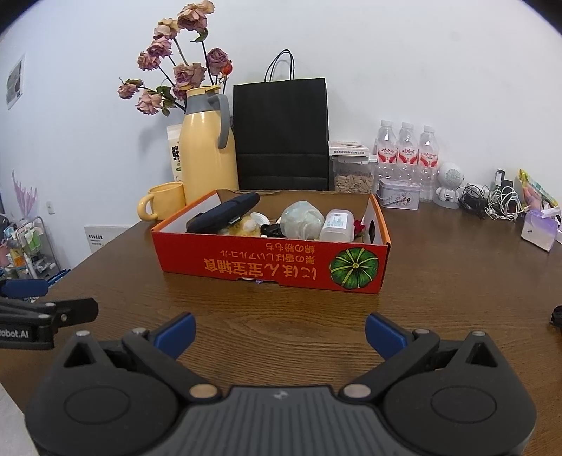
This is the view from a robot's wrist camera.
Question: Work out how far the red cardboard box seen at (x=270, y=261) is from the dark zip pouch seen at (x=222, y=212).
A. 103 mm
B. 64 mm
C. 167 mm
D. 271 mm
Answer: A

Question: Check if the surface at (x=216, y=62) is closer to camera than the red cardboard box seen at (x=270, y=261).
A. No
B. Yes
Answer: A

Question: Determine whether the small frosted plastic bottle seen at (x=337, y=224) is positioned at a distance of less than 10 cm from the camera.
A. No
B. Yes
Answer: A

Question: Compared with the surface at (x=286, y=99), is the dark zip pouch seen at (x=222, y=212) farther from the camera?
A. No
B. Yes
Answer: A

